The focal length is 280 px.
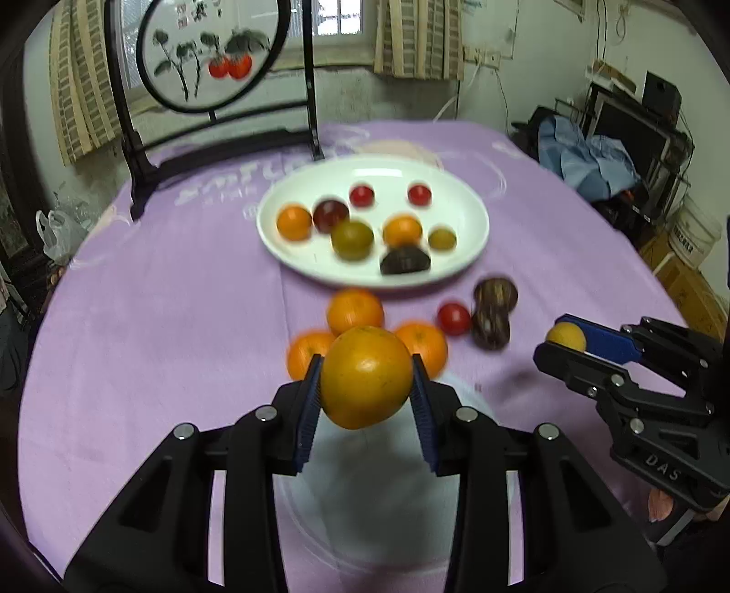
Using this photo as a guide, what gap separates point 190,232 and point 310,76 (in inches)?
11.92

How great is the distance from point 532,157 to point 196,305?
50.74 inches

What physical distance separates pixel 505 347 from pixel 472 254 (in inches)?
3.42

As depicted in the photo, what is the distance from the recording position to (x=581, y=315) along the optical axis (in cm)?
22.7

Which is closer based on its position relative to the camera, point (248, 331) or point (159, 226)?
point (248, 331)

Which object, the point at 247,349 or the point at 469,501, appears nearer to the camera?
the point at 469,501

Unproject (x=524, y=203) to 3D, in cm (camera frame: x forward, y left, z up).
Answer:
(35.1, -23.6, 12.8)

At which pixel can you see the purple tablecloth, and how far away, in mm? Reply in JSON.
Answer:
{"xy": [159, 319], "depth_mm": 223}

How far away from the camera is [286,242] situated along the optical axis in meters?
0.28

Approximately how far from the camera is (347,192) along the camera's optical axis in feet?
1.16

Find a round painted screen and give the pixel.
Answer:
(211, 49)

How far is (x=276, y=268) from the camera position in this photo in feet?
0.88

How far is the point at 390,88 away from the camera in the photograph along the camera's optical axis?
2.940 feet

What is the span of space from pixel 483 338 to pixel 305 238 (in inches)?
7.65

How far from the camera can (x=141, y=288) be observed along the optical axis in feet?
0.81

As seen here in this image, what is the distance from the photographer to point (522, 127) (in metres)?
0.96

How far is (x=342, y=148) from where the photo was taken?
463 mm

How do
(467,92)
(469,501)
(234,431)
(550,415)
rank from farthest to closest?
(467,92)
(550,415)
(234,431)
(469,501)

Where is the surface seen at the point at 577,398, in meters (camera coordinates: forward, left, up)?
(0.174, -0.181, -0.092)
